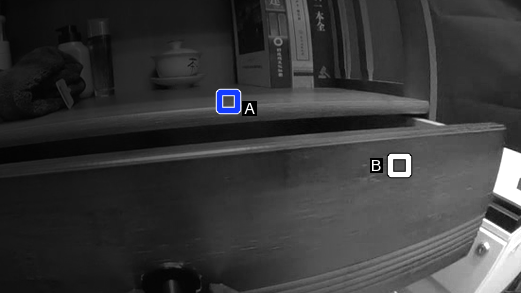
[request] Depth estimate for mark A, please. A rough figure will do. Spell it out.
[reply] twenty-seven centimetres
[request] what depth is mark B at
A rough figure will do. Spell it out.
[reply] seventeen centimetres
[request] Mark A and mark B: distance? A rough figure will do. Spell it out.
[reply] sixteen centimetres
